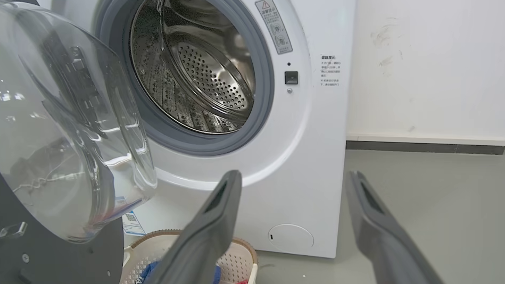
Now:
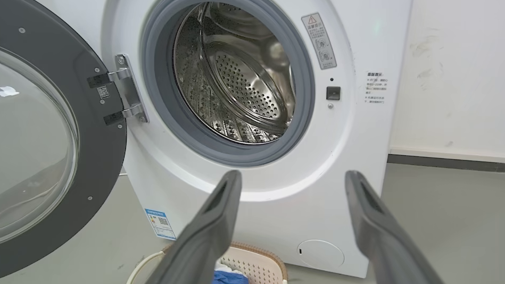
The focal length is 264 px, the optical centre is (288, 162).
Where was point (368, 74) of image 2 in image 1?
[322, 57]
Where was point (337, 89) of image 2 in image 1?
[295, 74]
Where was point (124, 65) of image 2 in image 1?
[79, 56]
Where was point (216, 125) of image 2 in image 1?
[182, 118]
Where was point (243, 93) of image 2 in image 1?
[209, 84]
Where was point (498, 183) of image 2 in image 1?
[457, 164]
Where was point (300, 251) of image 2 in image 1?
[271, 236]
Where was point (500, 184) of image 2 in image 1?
[459, 164]
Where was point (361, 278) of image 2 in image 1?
[331, 258]
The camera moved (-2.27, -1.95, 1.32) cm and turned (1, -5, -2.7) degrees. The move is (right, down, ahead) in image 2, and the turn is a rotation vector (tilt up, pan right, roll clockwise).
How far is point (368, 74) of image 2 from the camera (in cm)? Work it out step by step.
Same point in image 1: (322, 57)
Lens distortion: small
Without the rotation = (322, 57) rotated by (-1, 5, 2.7) degrees = (350, 63)
Disparity in x = 350 - 368 = -18 px
Pixels from centre = 350 - 288 = 62 px
Depth = (focal length * move right - pixels from centre * move ahead) / disparity = (264 * (-2.27) - 62 * 1.32) / (-18) = (-599.28 - 81.84) / (-18) = -681.12 / (-18) = 37.8 cm
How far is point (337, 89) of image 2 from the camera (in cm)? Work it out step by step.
Same point in image 1: (295, 74)
Lens distortion: small
Without the rotation = (295, 74) rotated by (-1, 5, 2.7) degrees = (322, 79)
Disparity in x = 322 - 337 = -15 px
Pixels from centre = 322 - 288 = 34 px
Depth = (focal length * move right - pixels from centre * move ahead) / disparity = (264 * (-2.27) - 34 * 1.32) / (-15) = (-599.28 - 44.88) / (-15) = -644.16 / (-15) = 42.9 cm
